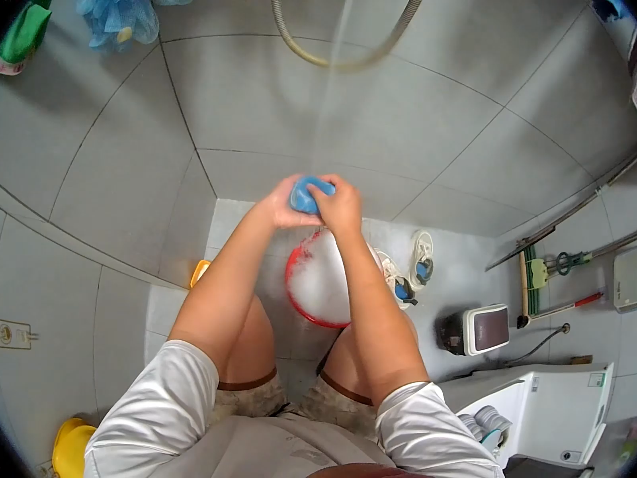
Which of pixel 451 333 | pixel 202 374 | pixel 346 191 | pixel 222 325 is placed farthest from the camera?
pixel 451 333

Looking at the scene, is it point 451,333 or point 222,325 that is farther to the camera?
point 451,333

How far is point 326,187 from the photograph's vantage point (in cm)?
48.0

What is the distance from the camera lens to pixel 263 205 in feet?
1.44

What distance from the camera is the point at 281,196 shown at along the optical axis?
1.535 ft

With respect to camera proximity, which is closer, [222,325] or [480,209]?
[222,325]

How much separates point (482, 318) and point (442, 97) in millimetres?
732

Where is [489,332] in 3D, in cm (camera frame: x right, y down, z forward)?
(61.6, 34.4, 68.6)

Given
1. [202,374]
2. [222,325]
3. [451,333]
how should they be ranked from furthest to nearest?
1. [451,333]
2. [222,325]
3. [202,374]

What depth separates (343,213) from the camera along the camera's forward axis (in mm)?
449

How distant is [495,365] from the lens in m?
0.86

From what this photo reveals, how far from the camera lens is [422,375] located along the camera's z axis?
319 mm

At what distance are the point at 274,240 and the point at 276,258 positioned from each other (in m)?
0.08

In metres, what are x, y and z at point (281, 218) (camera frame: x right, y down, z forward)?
(-0.070, -0.038, 0.458)

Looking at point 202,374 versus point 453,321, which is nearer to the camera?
point 202,374

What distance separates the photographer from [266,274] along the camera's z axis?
97.0 centimetres

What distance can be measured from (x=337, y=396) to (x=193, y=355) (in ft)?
1.00

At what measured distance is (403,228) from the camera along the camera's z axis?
1.06 meters

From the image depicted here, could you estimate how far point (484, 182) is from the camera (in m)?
0.72

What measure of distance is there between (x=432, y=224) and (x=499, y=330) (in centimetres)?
54.8

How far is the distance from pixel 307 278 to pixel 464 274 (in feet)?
2.58

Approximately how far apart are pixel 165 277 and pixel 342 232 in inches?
20.49

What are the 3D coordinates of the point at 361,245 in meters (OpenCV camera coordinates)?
(0.078, 0.012, 0.439)
